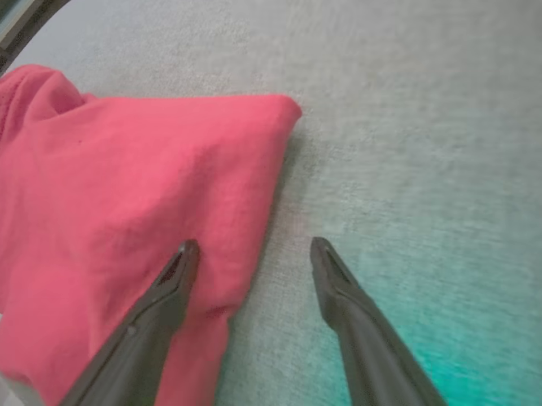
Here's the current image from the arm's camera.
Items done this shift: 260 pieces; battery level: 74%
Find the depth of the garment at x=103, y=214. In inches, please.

4.1 inches

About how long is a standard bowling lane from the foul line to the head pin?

About 18 metres (60 feet)

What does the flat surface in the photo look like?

Grey with a teal patch

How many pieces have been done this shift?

260 pieces have been done this shift.

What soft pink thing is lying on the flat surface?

Cloth

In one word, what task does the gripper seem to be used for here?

Folding

